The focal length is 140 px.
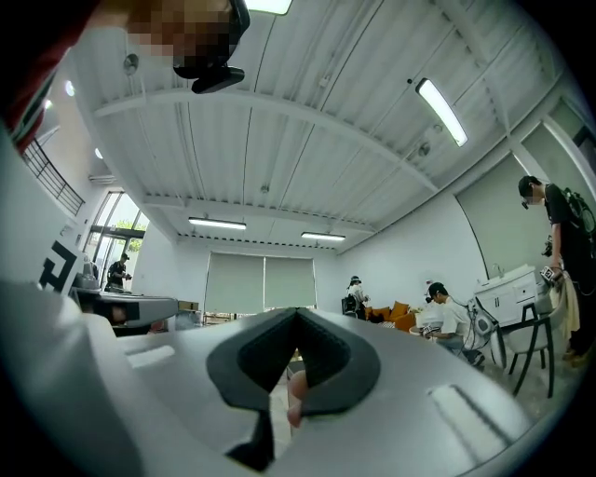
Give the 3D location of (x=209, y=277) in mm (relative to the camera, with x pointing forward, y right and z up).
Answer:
(3497, -2529, -1109)

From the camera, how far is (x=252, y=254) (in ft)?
13.61

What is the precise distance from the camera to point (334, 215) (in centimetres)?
300.7

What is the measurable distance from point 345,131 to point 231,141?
129.0 centimetres

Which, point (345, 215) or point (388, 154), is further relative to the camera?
point (345, 215)

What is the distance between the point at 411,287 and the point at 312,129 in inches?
132.89

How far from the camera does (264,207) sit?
259.1 centimetres

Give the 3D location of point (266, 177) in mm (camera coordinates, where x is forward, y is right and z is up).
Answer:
(1952, -470, 897)

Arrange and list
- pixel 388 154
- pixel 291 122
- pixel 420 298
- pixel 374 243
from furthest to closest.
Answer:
pixel 374 243, pixel 420 298, pixel 388 154, pixel 291 122

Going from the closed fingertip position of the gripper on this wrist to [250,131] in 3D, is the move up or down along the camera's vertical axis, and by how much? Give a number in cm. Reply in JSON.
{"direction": "up", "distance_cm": 123.9}

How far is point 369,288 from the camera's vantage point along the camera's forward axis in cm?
351.5

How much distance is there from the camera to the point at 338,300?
432.0 cm

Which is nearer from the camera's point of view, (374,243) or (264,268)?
(374,243)

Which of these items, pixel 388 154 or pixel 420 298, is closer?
pixel 388 154

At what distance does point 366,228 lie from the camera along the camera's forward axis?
3347 mm

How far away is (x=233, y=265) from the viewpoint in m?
3.88

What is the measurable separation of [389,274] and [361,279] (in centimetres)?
95.2

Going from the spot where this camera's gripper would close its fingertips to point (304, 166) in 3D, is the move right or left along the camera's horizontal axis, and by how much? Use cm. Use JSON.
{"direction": "right", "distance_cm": 9.6}

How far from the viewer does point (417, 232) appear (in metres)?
2.45

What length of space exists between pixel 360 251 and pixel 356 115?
11.602 feet

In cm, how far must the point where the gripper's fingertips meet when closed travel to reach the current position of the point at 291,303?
435.6

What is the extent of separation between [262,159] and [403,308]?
376.2 cm

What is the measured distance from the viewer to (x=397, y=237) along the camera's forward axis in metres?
2.92

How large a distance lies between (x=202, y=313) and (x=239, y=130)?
13.314 feet

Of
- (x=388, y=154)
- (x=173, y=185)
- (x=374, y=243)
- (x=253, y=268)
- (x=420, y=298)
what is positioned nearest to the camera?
(x=388, y=154)

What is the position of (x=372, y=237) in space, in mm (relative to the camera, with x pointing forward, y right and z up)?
(3626, 2068, 25)

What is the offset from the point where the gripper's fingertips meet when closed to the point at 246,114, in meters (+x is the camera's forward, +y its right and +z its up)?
(1.005, -0.529, 1.326)
